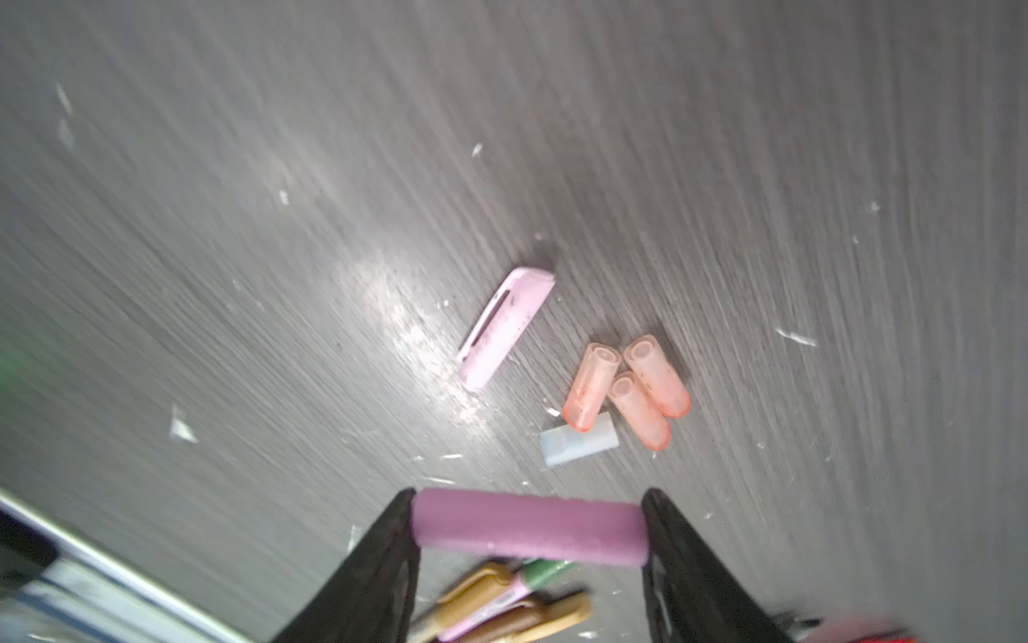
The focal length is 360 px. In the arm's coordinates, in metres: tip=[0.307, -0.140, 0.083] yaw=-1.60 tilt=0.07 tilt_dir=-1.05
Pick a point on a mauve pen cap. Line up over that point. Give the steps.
Mauve pen cap: pixel (528, 531)
Spot straight below the gripper: (524, 514)
Offset right in the image: about 0.000 m
Offset up in the image: about 0.006 m (measured parallel to the ground, though from here the point appears below the landing spot)
Image right, in the arm's axes = (cos(yaw), sin(yaw)) = (cos(-1.60), sin(-1.60)) = (-0.029, -1.000)
Image up, in the arm's axes = (-sin(yaw), cos(yaw)) = (1.000, -0.029)
Move = offset right * image right + offset up * image up = 0.000 * (-0.029, -1.000) + 0.006 * (1.000, -0.029) = (0.006, 0.000) m
Target = tip + move = (0.307, -0.140) + (0.006, 0.000) = (0.313, -0.140) m
Length of the move = sqrt(0.006^2 + 0.000^2) = 0.006 m
Lined up before moving (within 0.02 m)? 0.006 < 0.02, so yes
